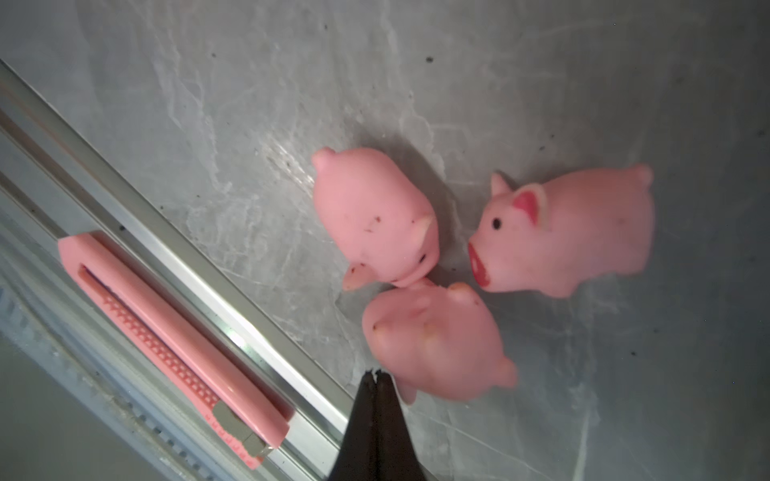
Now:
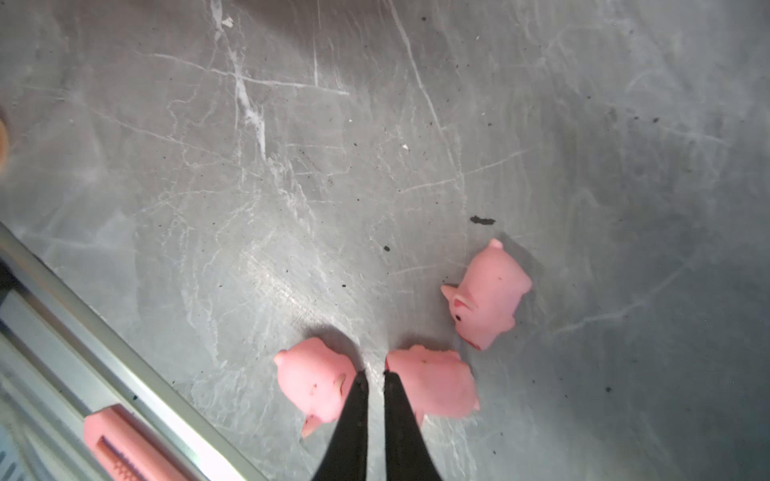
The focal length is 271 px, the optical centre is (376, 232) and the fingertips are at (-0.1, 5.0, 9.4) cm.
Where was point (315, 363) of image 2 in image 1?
[382, 182]
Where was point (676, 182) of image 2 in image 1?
out of view
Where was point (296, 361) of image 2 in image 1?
[350, 171]
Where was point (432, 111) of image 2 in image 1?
out of view
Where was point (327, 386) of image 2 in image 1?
[398, 224]
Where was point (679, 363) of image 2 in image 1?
out of view
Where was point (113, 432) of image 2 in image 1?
[96, 261]
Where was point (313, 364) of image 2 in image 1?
[380, 183]
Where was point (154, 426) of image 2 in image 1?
[147, 263]
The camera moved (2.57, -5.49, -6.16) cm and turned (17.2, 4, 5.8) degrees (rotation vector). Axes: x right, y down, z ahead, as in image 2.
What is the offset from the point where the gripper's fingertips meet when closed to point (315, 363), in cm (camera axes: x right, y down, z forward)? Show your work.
Same point in image 1: (382, 182)
Lens distortion: small, but non-square pixels can throw off triangulation
Depth ≈ 14.1 cm
Right of the camera ≈ -3.2 cm
Down from the camera ≈ 6.4 cm
From the fingertips = (right, down, depth) - fingertips = (-3.2, 6.4, 14.1) - (-0.1, 5.0, 9.4) = (-3.1, 1.4, 4.7) cm
Between the fingers? no
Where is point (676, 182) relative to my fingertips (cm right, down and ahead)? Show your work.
Same point in image 1: out of view, so can't triangulate
Depth ≈ 14.2 cm
Right of the camera ≈ 15.8 cm
Down from the camera ≈ -2.4 cm
From the fingertips = (right, down, depth) - fingertips = (15.8, -2.4, 14.2) - (-0.1, 5.0, 9.4) = (15.9, -7.4, 4.8) cm
Between the fingers? no
